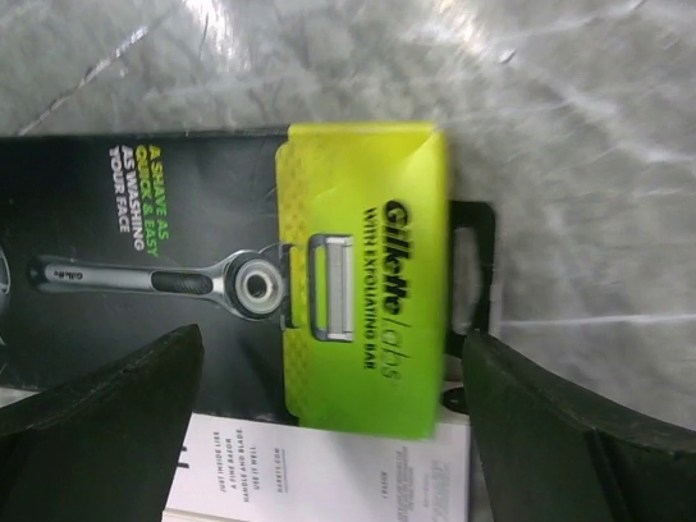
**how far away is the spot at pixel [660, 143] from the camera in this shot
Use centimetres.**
17.1

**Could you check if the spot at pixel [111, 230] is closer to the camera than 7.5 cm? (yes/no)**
No

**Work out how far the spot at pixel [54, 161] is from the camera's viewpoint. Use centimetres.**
16.9

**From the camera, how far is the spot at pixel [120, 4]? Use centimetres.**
20.8

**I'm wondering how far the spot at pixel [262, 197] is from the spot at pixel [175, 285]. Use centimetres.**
4.4

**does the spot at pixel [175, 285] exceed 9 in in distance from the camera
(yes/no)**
No

